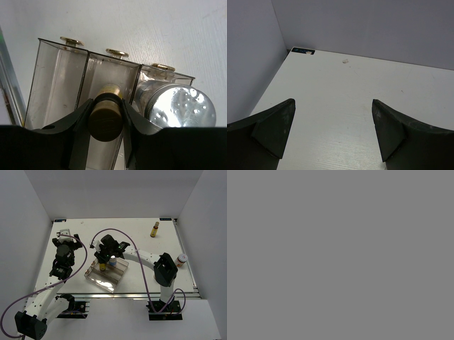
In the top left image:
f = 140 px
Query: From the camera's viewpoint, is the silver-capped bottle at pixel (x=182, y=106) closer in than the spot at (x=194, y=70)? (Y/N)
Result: Y
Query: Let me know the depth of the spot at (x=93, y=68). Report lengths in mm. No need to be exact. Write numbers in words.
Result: two hundred seventy millimetres
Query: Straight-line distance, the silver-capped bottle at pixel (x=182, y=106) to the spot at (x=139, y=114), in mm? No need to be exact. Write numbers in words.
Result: forty-three millimetres
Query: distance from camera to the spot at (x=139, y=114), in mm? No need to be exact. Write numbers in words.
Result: ninety-nine millimetres
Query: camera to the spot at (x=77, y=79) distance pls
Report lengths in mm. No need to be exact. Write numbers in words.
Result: two hundred seventy-four millimetres
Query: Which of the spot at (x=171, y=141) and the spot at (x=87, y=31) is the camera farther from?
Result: the spot at (x=87, y=31)
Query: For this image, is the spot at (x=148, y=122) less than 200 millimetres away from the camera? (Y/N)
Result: Y
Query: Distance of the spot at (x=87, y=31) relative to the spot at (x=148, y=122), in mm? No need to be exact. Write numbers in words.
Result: two hundred thirty-two millimetres
